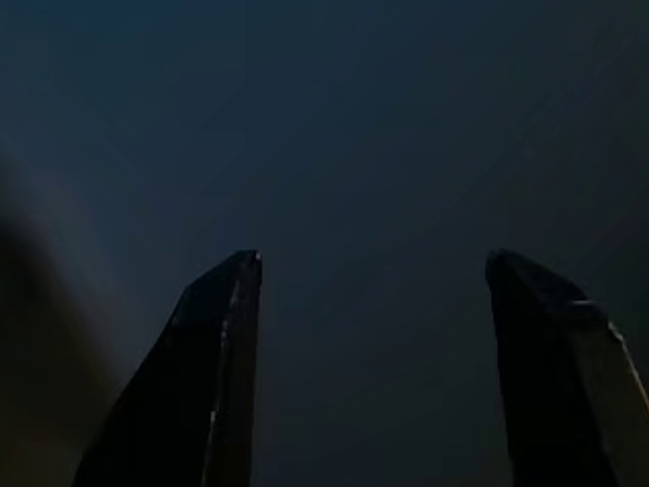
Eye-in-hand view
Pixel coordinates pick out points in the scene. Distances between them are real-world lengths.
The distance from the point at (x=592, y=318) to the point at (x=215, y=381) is 39 mm.
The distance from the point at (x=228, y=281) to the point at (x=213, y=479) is 30 mm.
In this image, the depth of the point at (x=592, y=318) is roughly 87 mm.
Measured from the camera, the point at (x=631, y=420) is 75 mm away.
